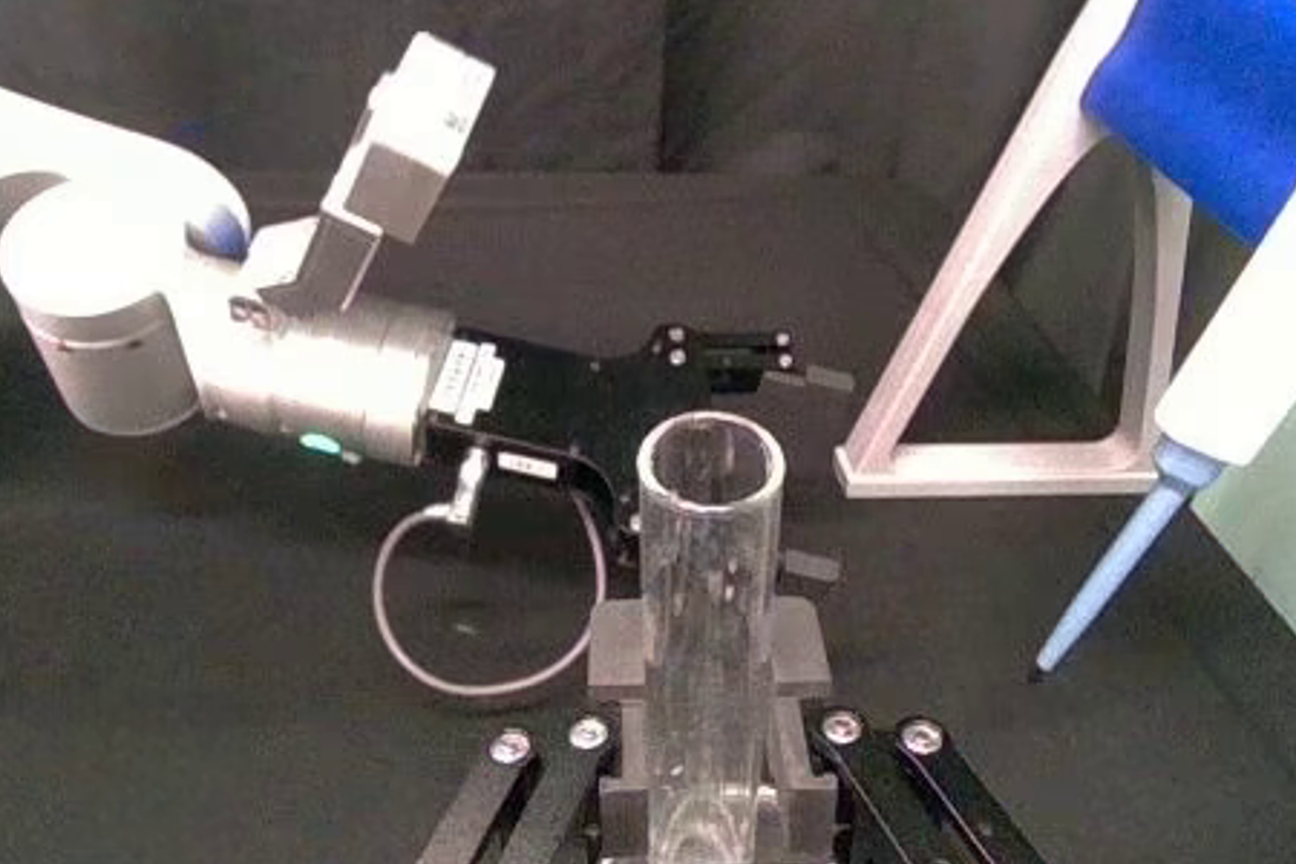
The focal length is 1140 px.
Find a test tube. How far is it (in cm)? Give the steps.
Location: (712, 470)
Edges: (646, 639), (770, 639)
Span in the image = 770 - 646 = 124 px
Real span ≈ 1.5 cm
Distance = focal length · real span / span in the image = 1140 · 1.5 / 124 = 13.8 cm
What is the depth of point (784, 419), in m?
0.597
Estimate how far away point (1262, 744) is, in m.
0.444
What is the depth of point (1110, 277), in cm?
91.1
